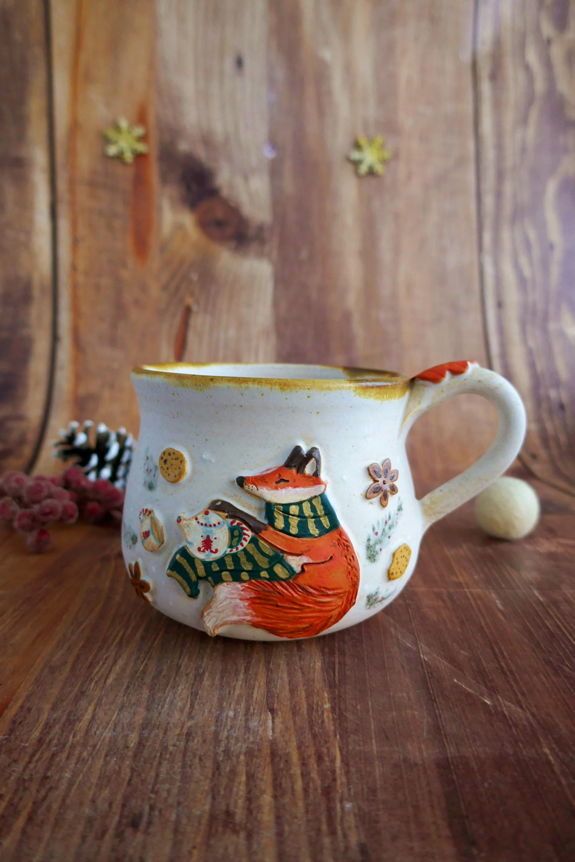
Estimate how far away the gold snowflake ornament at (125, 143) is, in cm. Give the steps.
Opposite edges: (125, 118), (125, 163)
Physical span ≈ 3.5 cm
Span in pixels = 163 - 118 = 45 px
Focal length ≈ 600 px
Depth = focal length · physical span / span in pixels = 600 · 3.5 / 45 = 46.7 cm
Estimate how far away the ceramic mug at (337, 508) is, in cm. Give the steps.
Opposite edges: (131, 460), (515, 460)
Physical span ≈ 13.2 cm
Span in pixels = 515 - 131 = 384 px
Depth = focal length · physical span / span in pixels = 600 · 13.2 / 384 = 20.6 cm
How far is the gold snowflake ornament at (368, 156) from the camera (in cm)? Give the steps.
Opposite edges: (346, 156), (390, 156)
Physical span ≈ 3.4 cm
Span in pixels = 390 - 346 = 44 px
Depth = focal length · physical span / span in pixels = 600 · 3.4 / 44 = 46.4 cm
